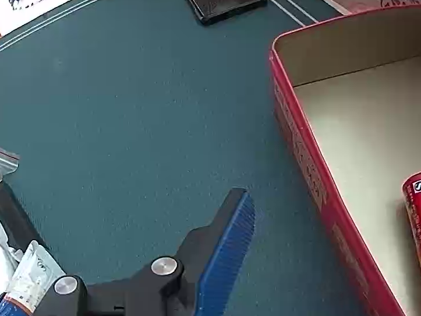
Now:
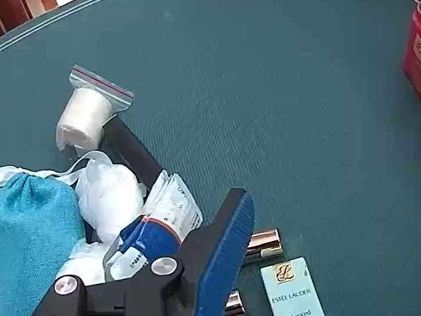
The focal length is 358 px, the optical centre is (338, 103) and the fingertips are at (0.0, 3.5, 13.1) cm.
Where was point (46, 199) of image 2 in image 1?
out of view
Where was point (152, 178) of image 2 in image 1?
[23, 249]
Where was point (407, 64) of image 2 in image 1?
[275, 108]
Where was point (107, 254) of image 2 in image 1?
out of view
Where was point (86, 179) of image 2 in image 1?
out of view
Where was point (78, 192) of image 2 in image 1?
out of view
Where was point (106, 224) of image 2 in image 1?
out of view
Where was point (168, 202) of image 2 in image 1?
[27, 279]
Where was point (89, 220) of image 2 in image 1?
out of view
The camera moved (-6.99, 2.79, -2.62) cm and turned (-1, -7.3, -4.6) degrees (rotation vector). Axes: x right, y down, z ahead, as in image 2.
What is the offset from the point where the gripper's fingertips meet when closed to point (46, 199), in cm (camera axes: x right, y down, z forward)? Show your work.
Same point in image 1: out of view, so can't triangulate
Depth by eye ~ 16.8 cm
Right of the camera ~ -18.9 cm
Down from the camera ~ 6.2 cm
Offset = (right, down, depth) - fingertips = (-18.9, 6.2, 16.8) - (0.0, 3.5, 13.1) = (-18.9, 2.7, 3.7) cm
If I closed now, would that point be between the fingertips? no
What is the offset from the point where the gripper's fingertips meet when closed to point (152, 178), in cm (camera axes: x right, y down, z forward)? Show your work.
Same point in image 1: (23, 249)
Lens distortion: too large to triangulate
Depth by eye ~ 20.7 cm
Right of the camera ~ -12.1 cm
Down from the camera ~ 4.9 cm
Offset = (right, down, depth) - fingertips = (-12.1, 4.9, 20.7) - (0.0, 3.5, 13.1) = (-12.1, 1.4, 7.6) cm
If I closed now, would that point be between the fingertips? no
